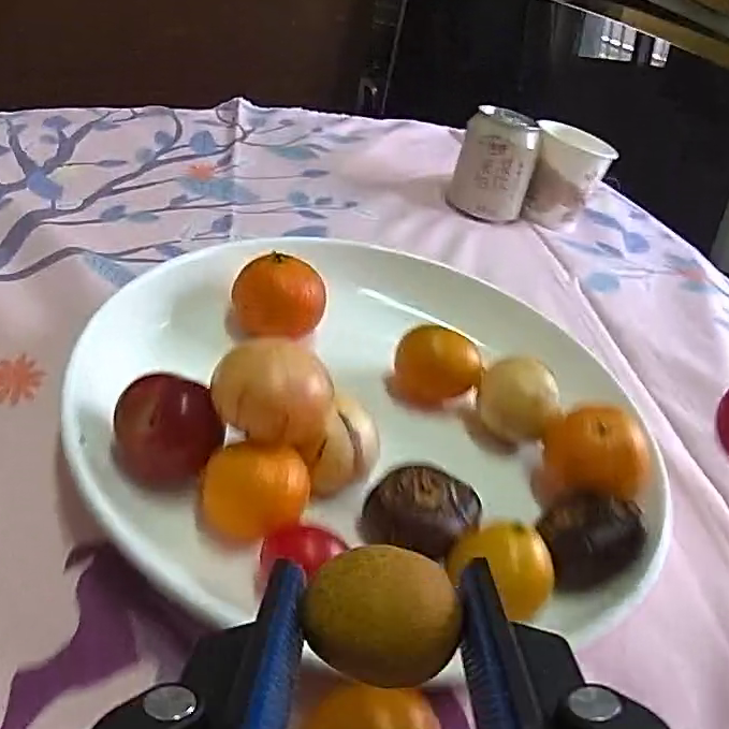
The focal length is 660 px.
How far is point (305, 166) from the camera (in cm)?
53.2
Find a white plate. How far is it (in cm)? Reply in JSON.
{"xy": [170, 318], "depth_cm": 29.6}
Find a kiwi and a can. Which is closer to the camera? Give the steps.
Kiwi: at (378, 613), depth: about 11.1 cm
Can: at (497, 154), depth: about 49.9 cm
Compare the depths: 11.1 < 49.9
Closer: kiwi
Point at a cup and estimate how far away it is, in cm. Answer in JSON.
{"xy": [576, 158], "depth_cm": 50.7}
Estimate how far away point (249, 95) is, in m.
1.114
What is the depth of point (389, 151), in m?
0.604
